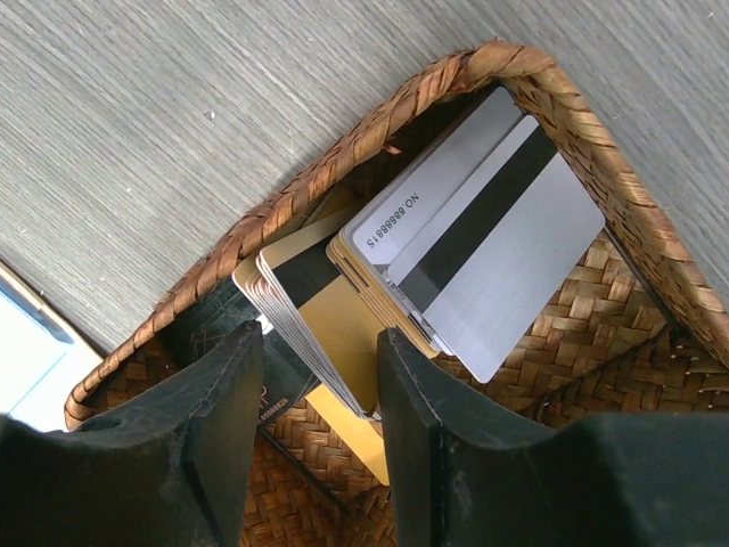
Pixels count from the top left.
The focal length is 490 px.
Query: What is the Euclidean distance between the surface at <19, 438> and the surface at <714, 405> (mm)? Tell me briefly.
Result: Looks like 208 millimeters.
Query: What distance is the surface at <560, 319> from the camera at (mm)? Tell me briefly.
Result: 223 millimeters, roughly.
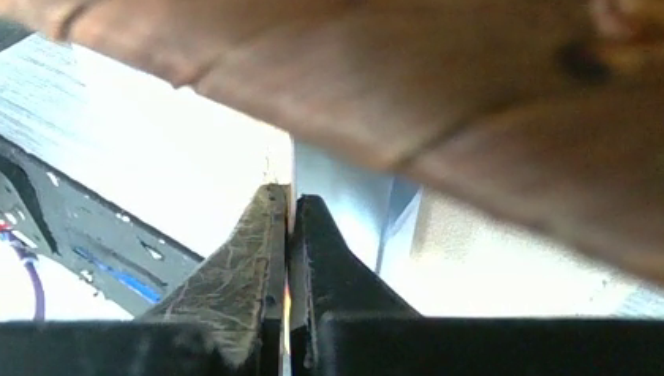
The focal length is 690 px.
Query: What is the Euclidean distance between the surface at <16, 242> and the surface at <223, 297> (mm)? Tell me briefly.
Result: Looks like 462 millimeters.
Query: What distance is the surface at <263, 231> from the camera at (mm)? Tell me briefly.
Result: 115 millimeters, roughly.
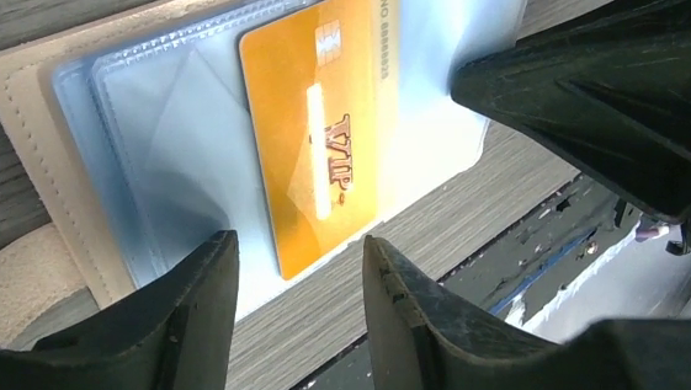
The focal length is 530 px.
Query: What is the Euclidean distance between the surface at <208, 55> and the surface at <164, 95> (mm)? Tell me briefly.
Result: Looks like 14 millimeters.
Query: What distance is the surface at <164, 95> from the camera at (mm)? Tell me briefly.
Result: 121 millimeters, roughly.
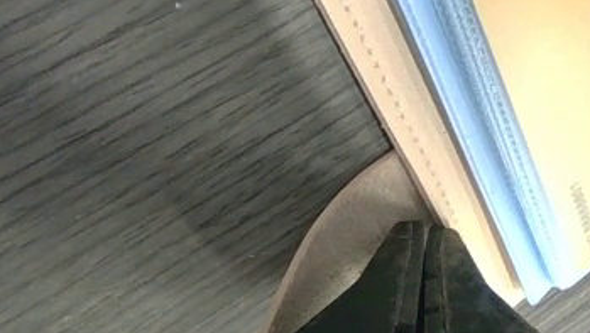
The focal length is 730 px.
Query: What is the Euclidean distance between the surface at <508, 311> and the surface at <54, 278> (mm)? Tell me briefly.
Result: Looks like 73 millimeters.
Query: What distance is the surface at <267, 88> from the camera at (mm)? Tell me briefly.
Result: 122 millimeters, roughly.
